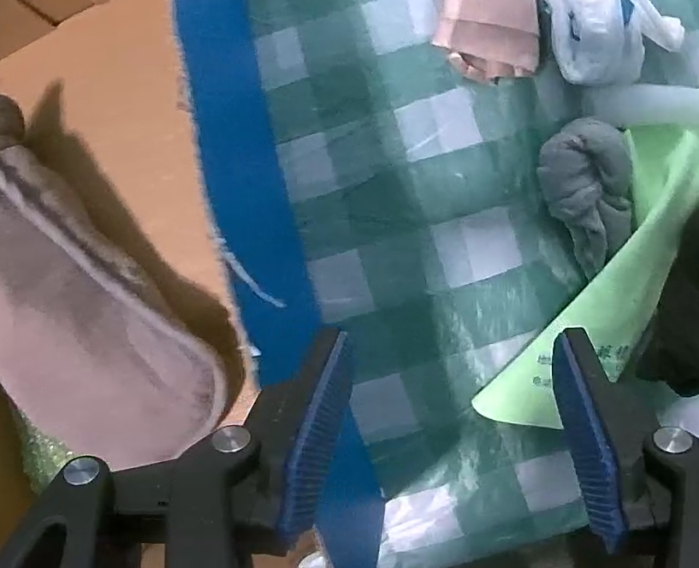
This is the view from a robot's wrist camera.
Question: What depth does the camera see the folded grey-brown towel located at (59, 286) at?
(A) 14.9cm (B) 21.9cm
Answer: (B) 21.9cm

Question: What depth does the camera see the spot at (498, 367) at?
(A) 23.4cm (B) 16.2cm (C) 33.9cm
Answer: (A) 23.4cm

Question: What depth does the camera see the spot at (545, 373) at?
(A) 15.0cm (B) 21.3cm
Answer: (B) 21.3cm

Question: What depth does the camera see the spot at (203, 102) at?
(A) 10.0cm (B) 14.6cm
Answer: (B) 14.6cm

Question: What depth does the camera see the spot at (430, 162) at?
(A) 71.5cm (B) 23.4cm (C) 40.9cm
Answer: (B) 23.4cm

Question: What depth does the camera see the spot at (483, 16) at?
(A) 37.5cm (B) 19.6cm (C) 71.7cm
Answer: (B) 19.6cm

